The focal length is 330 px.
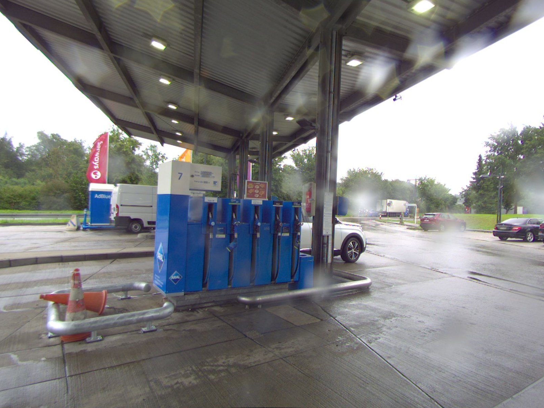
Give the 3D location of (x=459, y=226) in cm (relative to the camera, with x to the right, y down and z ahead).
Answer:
(1740, 202, 3126)

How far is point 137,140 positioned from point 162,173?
43.1 meters

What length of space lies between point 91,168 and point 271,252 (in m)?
24.6

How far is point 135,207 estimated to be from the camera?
17.1m

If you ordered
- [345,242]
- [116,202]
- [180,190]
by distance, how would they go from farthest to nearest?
[116,202] > [345,242] > [180,190]

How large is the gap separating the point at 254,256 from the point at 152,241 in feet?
5.12

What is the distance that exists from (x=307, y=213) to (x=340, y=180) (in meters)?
74.1

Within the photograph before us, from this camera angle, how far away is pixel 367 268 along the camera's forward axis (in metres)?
8.11

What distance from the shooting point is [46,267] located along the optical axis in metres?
7.42

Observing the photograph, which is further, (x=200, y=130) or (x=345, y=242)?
(x=200, y=130)

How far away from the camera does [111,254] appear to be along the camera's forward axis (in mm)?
8854

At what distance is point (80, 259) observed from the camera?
8177mm

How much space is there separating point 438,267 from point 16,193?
1698 inches

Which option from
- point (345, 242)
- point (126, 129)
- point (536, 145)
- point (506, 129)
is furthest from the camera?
point (506, 129)

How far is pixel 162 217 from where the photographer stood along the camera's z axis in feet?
15.1

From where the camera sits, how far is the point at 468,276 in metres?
7.39

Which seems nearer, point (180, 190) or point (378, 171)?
point (180, 190)

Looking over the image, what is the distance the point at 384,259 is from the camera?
944 centimetres

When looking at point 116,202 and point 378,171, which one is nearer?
point 116,202

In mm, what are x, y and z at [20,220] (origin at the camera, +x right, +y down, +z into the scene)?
(-15885, 1014, 20920)

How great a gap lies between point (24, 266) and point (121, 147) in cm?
3588

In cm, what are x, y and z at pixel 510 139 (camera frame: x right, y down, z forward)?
(3383, -876, 4800)

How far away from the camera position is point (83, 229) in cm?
1800
